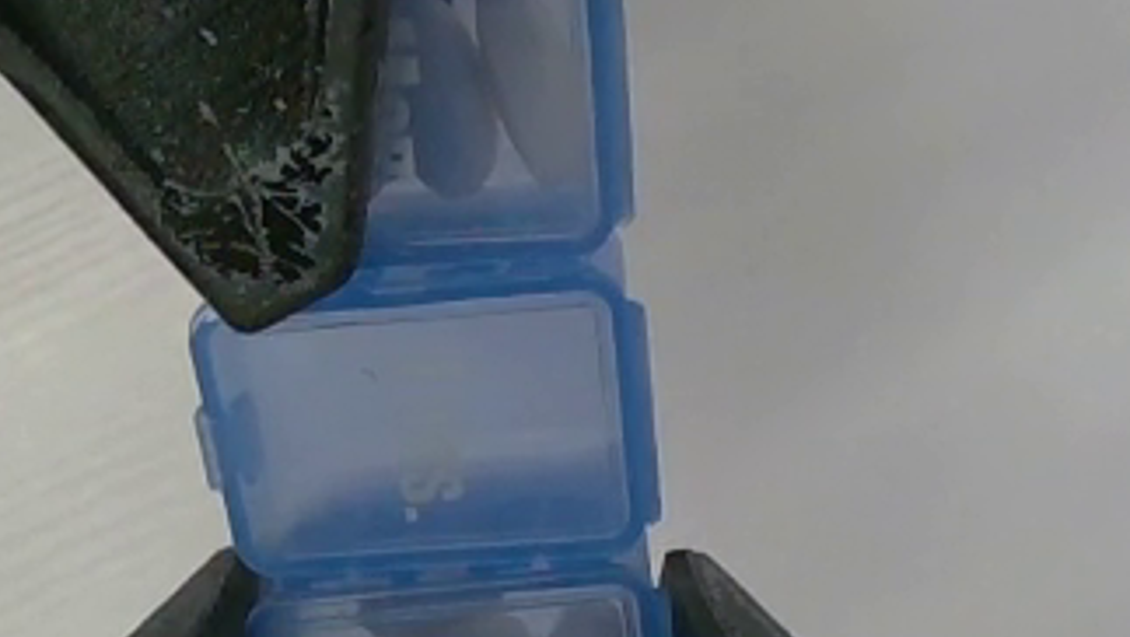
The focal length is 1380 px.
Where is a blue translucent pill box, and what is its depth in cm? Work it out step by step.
Location: (428, 449)
Edge pixels: (200, 389), (646, 355)
Apparent size = sqrt((646 - 200)^2 + (389 - 355)^2) = 447 px
Real size ≈ 4.0 cm
Distance = focal length * real size / apparent size = 1380 * 4.0 / 447 = 12.3 cm
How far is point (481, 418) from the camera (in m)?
0.12
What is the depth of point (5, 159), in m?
0.29
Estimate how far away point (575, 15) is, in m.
0.12
